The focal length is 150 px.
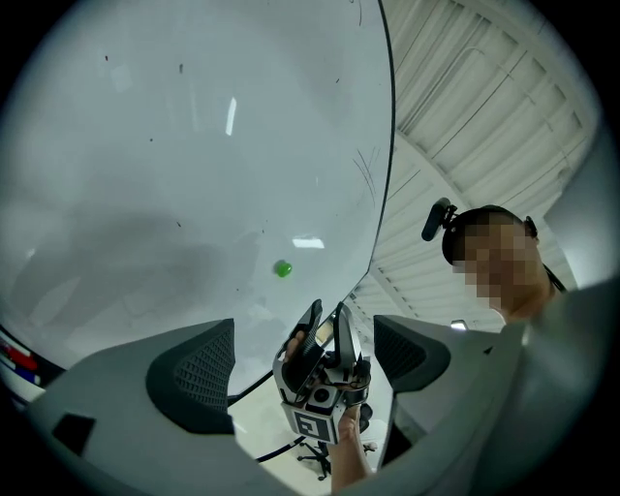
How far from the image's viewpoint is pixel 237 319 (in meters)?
0.23

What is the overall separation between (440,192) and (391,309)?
2.47 m

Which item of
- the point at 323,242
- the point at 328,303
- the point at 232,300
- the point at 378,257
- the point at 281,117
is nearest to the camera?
the point at 281,117

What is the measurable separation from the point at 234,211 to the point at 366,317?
4494mm

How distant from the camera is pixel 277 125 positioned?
136 mm

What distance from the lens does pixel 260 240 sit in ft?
0.65

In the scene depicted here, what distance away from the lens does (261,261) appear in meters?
0.21

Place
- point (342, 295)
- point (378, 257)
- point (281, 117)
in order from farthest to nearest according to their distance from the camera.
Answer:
point (378, 257) > point (342, 295) > point (281, 117)

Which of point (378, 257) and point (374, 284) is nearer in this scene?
point (378, 257)

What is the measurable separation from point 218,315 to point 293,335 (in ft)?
0.40

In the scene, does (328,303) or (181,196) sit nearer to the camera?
(181,196)

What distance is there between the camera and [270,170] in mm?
160

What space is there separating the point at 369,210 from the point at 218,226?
16.16 inches

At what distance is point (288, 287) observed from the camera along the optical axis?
0.30 m

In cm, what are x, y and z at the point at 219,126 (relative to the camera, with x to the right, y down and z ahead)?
(-8.4, -11.2, 10.0)

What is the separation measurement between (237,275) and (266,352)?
13.20 inches

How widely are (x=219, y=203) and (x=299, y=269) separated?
0.20m

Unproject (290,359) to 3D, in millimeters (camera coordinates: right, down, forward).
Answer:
(-24, 136, 150)

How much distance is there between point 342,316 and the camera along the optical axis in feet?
0.56

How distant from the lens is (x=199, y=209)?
12.3cm

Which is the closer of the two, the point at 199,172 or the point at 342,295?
the point at 199,172

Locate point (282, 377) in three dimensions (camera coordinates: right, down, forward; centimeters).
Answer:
(-3.2, 15.5, 13.8)

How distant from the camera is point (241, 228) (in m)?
0.17
